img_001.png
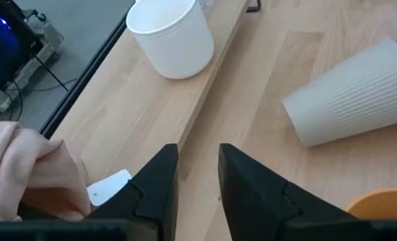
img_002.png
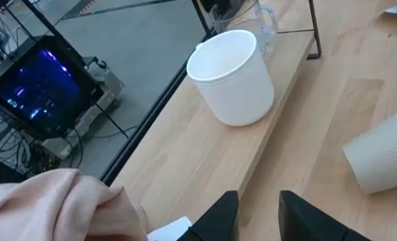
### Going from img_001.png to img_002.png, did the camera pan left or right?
left

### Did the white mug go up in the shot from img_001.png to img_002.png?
no

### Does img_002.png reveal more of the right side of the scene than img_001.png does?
no

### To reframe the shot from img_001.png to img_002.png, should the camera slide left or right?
left

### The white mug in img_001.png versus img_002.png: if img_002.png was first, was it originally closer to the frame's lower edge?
yes

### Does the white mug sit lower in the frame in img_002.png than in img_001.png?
yes

